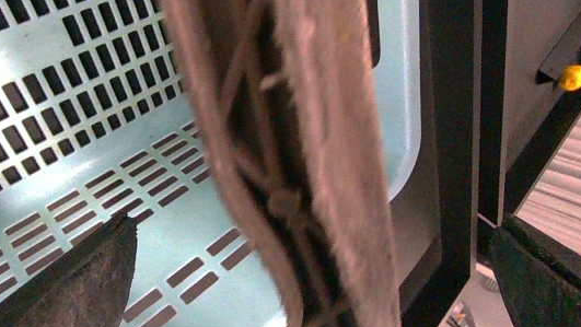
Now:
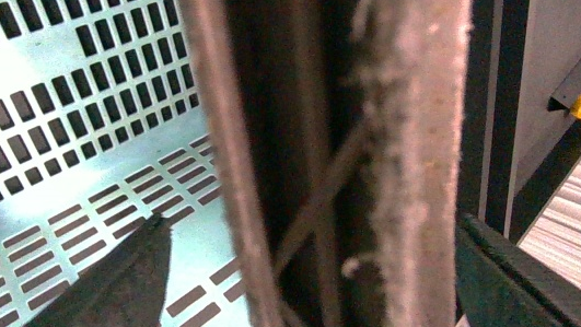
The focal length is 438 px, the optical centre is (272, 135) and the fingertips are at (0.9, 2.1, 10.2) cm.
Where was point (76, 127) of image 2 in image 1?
[68, 116]
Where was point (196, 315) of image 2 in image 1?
[195, 284]
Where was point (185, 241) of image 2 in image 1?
[181, 218]
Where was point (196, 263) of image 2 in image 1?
[193, 236]
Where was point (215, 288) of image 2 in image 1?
[212, 258]
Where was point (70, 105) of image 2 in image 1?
[62, 94]
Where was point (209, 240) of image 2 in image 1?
[203, 215]
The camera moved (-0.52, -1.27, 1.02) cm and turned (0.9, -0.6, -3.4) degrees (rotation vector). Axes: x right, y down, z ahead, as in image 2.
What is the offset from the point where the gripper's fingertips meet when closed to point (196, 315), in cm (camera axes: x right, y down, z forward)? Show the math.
Same point in image 1: (195, 284)
Lens distortion: small
Without the rotation = (195, 284) rotated by (-0.9, 0.6, 3.4) degrees = (190, 287)
Parallax in y = 287 - 315 = -28 px
Pixels from centre = 287 - 135 = 152 px
Depth = (focal length * move down - pixels from centre * move ahead) / parallax = (438 * (-1.27) - 152 * 1.02) / (-28) = (-556.26 - 155.04) / (-28) = -711.3 / (-28) = 25.4 cm
Right of the camera = (x - centre x) * depth / focal length = (196 - 272) * 25.4 / 438 = -4.4 cm
Down from the camera = (y - centre y) * depth / focal length = (315 - 135) * 25.4 / 438 = 10.4 cm
Offset = (right, down, depth) - fingertips = (-4.4, 10.4, 25.4) - (0.9, 2.1, 10.2) = (-5.3, 8.3, 15.2) cm
Between the fingers? no
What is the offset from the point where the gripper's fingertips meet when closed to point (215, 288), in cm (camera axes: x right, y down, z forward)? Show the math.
Same point in image 1: (212, 258)
Lens distortion: small
Without the rotation = (212, 258) rotated by (-0.9, 0.6, 3.4) degrees = (209, 262)
Parallax in y = 262 - 288 = -26 px
Pixels from centre = 262 - 135 = 127 px
Depth = (focal length * move down - pixels from centre * move ahead) / parallax = (438 * (-1.27) - 127 * 1.02) / (-26) = (-556.26 - 129.54) / (-26) = -685.8 / (-26) = 26.4 cm
Right of the camera = (x - centre x) * depth / focal length = (215 - 272) * 26.4 / 438 = -3.4 cm
Down from the camera = (y - centre y) * depth / focal length = (288 - 135) * 26.4 / 438 = 9.2 cm
Offset = (right, down, depth) - fingertips = (-3.4, 9.2, 26.4) - (0.9, 2.1, 10.2) = (-4.3, 7.1, 16.2) cm
Between the fingers? no
